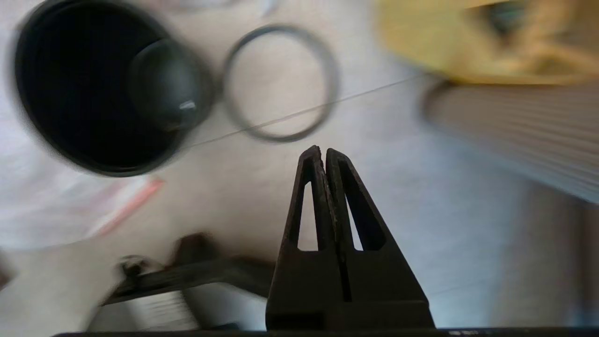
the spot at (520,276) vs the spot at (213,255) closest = spot at (213,255)
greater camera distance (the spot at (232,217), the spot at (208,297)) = spot at (232,217)
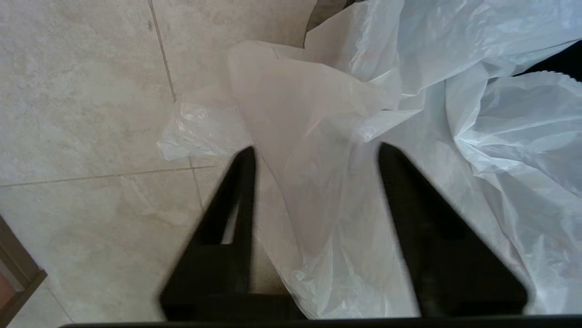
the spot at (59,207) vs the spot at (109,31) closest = spot at (109,31)
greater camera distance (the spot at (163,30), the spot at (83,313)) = spot at (83,313)
